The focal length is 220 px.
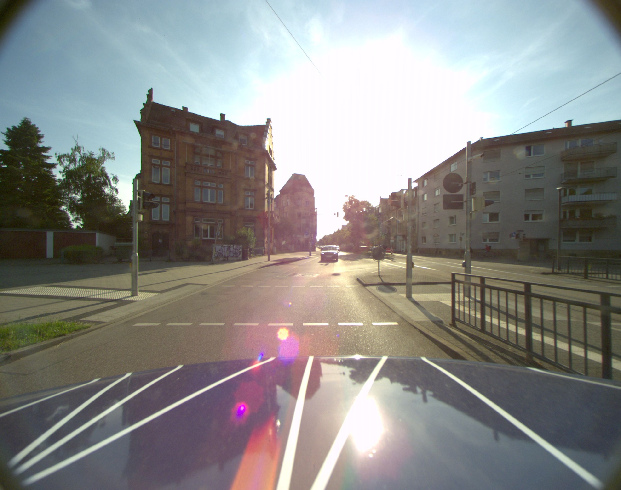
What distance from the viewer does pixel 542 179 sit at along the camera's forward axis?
93.8 ft

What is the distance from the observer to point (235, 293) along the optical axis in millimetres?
7833

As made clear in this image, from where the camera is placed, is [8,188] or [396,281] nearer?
[396,281]

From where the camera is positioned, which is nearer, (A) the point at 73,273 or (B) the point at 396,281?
(B) the point at 396,281

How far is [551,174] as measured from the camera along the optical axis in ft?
92.9

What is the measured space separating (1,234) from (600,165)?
60.4m

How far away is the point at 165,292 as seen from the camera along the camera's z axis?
302 inches

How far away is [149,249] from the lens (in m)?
21.1

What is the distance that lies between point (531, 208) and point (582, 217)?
682cm

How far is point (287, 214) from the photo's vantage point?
196ft

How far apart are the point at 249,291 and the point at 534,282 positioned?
13.2m

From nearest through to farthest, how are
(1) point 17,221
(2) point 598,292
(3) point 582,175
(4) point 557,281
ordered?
(2) point 598,292 < (4) point 557,281 < (3) point 582,175 < (1) point 17,221

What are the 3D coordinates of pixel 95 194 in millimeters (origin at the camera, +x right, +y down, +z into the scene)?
(-29416, -7236, 29722)

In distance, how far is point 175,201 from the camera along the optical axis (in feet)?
71.2

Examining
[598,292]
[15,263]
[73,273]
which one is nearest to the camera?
[598,292]

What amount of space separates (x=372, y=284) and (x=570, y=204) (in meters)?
34.6

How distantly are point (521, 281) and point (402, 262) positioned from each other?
11686mm

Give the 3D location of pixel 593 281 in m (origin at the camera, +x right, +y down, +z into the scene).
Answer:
(12.16, 1.47, 9.41)

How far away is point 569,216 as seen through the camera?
31054 mm

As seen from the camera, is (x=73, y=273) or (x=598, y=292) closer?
(x=598, y=292)

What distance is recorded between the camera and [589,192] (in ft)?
91.5

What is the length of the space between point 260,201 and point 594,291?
2592 cm

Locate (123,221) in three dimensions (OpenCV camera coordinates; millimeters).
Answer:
(-32244, -4388, 37253)
